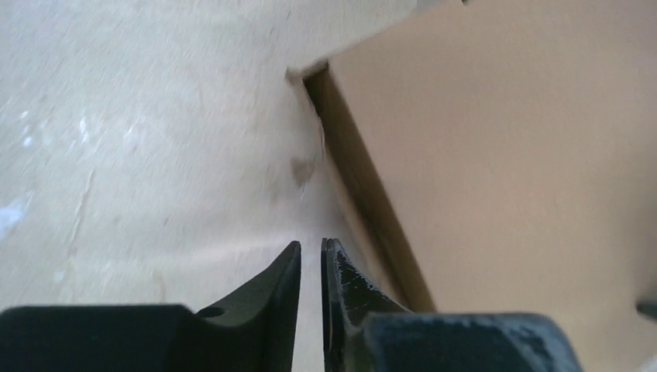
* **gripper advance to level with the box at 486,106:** 5.8 centimetres
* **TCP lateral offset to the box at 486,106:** 8.3 centimetres right
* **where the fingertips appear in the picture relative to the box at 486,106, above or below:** below
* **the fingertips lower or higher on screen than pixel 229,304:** higher
